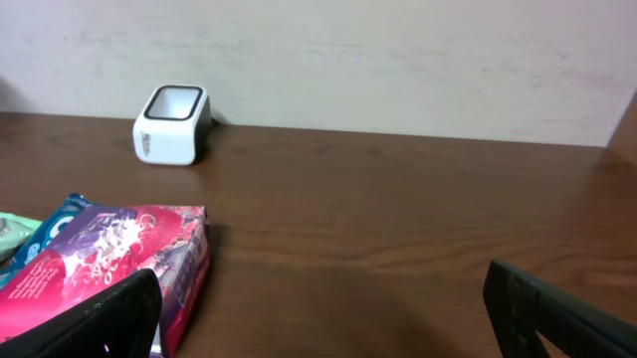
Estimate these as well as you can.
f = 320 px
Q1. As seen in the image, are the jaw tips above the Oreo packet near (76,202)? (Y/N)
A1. N

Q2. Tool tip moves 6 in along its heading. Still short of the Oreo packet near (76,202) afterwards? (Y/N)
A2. Y

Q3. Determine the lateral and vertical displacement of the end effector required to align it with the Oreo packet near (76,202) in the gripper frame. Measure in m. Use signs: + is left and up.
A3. (0.254, -0.093)

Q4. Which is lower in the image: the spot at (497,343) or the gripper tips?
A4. the spot at (497,343)

